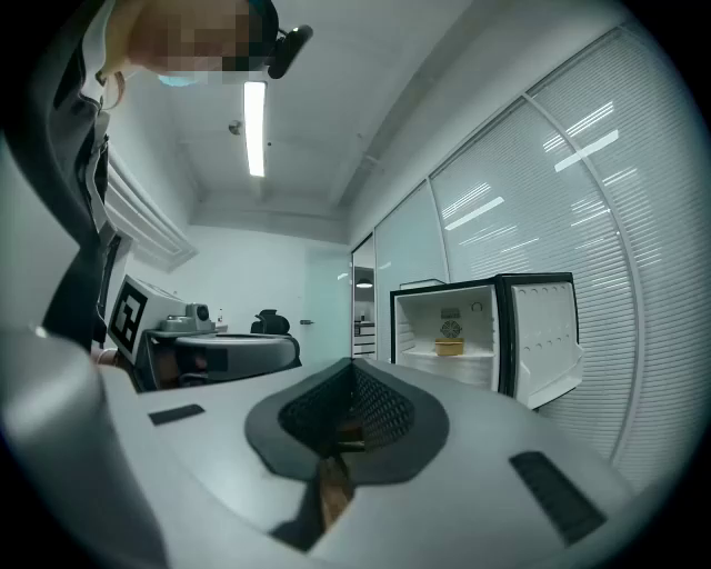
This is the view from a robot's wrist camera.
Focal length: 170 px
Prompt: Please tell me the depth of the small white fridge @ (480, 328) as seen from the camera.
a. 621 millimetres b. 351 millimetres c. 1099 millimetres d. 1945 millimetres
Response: a

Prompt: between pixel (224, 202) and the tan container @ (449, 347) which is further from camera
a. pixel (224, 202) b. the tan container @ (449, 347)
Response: a

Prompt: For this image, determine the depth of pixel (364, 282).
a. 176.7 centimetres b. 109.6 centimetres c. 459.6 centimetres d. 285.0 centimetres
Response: d

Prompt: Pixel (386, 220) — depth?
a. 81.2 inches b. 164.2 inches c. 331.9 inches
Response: a

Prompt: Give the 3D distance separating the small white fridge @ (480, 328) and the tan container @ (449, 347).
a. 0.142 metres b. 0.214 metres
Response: b

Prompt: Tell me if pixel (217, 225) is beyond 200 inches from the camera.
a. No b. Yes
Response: a

